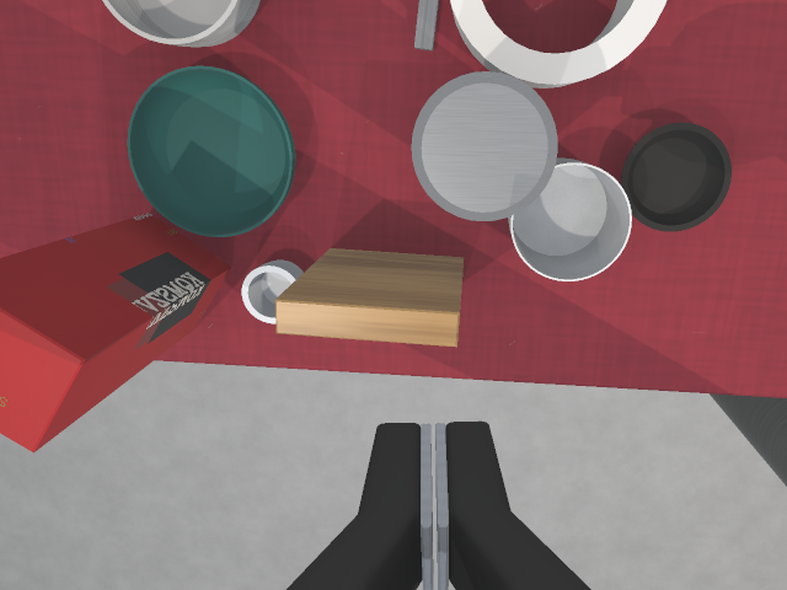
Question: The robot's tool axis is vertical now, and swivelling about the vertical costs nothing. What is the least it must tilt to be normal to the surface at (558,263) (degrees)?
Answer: 88

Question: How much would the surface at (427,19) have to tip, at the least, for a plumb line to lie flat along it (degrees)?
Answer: 90

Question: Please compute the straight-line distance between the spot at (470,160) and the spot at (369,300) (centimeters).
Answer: 8.6

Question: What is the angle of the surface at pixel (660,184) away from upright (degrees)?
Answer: 90

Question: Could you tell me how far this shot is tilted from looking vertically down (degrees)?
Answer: 18

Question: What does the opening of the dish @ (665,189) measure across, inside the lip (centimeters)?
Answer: 5.2

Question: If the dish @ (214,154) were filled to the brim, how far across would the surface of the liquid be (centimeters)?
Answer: 8.7

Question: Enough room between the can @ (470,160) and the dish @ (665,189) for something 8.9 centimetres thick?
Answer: No.

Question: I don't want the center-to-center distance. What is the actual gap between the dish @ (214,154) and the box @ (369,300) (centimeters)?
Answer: 3.5

